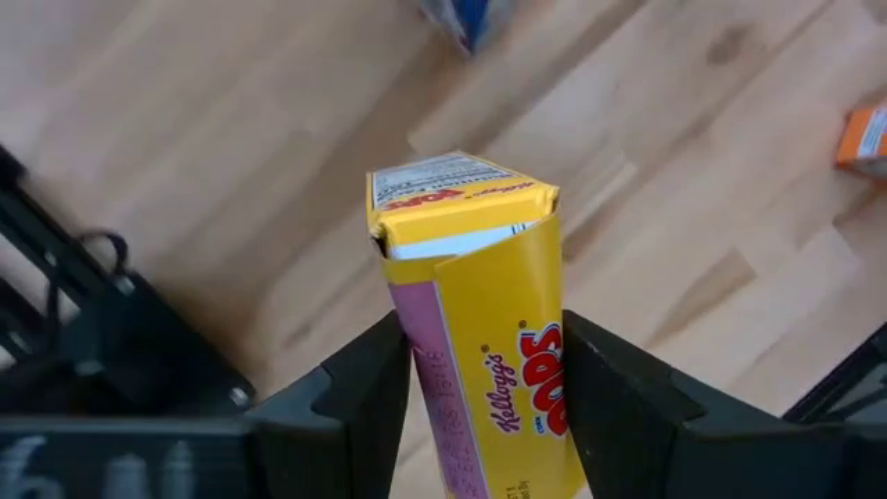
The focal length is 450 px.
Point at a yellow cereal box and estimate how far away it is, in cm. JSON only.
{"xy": [460, 214], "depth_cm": 8.1}
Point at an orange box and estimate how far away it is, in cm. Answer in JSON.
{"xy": [864, 143], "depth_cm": 32.0}
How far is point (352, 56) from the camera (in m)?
0.313
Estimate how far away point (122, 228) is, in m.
0.313
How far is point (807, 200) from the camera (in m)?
0.345
